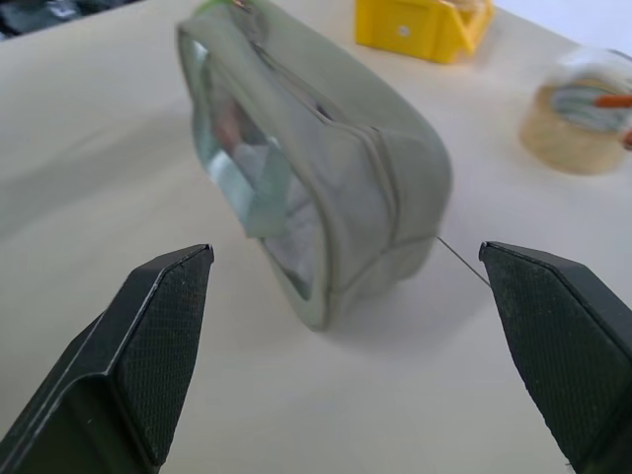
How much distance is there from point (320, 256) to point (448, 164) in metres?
0.094

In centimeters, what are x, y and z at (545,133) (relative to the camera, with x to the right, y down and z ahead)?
(23.7, -10.4, 38.7)

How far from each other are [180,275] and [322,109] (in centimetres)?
15.5

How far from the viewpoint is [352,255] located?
0.222 meters

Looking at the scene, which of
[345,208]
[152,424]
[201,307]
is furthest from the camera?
[345,208]

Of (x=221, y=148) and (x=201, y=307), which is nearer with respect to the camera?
(x=201, y=307)

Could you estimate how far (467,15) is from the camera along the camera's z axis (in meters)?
0.501

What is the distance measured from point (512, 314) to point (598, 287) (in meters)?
0.021

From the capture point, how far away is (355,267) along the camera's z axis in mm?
231

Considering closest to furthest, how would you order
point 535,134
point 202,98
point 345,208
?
point 345,208 < point 202,98 < point 535,134

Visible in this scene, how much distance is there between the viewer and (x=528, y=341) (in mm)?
81

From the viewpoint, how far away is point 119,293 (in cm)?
7.0

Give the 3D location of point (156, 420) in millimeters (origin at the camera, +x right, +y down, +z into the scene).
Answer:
(-27, 32, 67)

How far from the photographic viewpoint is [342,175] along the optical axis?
200 millimetres

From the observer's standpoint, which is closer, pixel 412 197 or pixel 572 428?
pixel 572 428

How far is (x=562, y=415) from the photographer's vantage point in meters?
0.070

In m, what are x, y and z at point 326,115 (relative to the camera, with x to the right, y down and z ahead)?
(0.009, -0.066, 0.209)

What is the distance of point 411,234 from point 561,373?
7.05 inches

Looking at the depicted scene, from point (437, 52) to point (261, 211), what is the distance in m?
0.394

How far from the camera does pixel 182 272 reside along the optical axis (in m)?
0.083

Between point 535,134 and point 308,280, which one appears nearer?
point 308,280

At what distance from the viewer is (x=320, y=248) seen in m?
0.221

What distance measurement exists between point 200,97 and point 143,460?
0.275 m
